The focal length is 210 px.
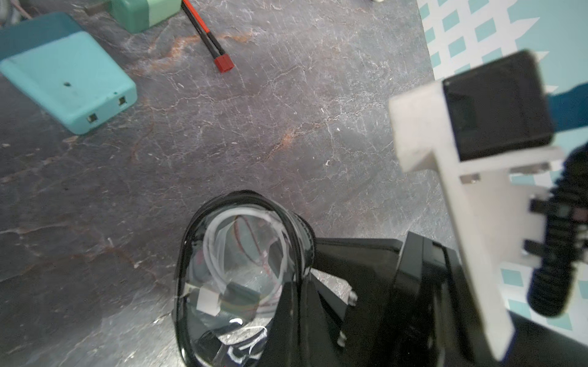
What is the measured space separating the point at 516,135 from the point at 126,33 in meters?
0.22

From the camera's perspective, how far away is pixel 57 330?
0.354 feet

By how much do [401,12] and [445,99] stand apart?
0.47 metres

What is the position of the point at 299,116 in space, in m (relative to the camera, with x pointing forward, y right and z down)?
(0.223, 0.003, -0.063)

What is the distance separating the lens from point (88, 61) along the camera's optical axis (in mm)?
111

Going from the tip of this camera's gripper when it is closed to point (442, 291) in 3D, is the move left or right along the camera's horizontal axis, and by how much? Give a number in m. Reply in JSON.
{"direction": "right", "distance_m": 0.058}

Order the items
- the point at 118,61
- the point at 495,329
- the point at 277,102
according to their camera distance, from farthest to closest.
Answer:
the point at 277,102 → the point at 118,61 → the point at 495,329

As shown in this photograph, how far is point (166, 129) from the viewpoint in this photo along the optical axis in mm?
150

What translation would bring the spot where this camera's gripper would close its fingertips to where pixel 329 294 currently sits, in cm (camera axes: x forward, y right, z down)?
(4.0, 2.1, 2.1)

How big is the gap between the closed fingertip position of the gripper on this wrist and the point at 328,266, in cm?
2.1

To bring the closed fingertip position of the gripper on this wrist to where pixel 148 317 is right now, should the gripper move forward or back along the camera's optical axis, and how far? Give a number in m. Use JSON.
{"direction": "forward", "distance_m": 0.034}

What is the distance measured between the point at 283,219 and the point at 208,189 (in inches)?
3.39

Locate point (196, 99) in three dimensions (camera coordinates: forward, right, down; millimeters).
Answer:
(165, -81, -59)

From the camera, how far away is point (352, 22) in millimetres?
310

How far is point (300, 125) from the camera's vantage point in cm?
22.2

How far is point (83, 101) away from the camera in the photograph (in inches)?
4.27

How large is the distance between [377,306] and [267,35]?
0.24 meters

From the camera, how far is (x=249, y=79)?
19.5cm

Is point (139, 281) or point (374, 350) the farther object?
point (139, 281)

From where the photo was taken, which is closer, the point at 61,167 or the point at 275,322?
the point at 275,322

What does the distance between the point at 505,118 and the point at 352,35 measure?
0.30 metres

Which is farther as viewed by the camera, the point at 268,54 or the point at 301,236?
the point at 268,54

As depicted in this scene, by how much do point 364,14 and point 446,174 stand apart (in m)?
0.36

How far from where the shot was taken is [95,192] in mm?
124

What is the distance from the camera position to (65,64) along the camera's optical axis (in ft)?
0.35

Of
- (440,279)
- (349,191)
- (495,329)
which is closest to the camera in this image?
(495,329)

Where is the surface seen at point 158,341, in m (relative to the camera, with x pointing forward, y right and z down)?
(0.130, -0.087, 0.097)
